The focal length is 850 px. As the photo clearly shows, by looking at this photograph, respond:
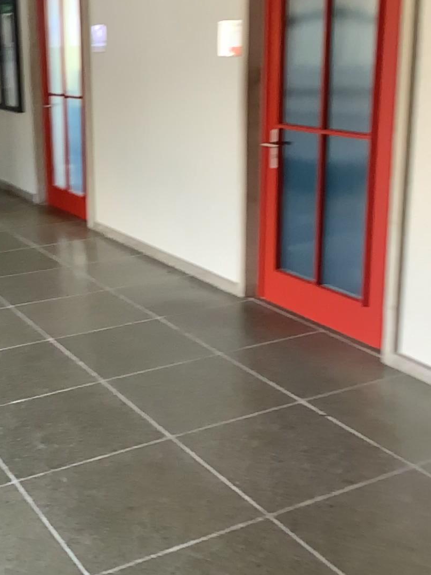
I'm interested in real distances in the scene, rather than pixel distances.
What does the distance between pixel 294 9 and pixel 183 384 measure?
2.17 m

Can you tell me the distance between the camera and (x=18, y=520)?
2.94m

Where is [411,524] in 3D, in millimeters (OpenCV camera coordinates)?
(655, 797, 2976)

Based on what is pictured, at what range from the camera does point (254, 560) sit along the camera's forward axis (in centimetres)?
277

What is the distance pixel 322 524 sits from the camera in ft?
9.71

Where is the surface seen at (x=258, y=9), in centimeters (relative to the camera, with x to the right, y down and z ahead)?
(25, -157, 472)

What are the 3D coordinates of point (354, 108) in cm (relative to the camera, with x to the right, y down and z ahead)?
(74, -95, 453)

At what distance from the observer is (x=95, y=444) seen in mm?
3485

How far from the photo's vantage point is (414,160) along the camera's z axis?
4.04 meters

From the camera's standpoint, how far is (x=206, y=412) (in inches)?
149

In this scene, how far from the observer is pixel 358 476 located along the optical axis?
3271mm

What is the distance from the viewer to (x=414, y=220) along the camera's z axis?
409cm

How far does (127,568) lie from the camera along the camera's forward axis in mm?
2708

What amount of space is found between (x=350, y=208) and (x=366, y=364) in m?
0.87
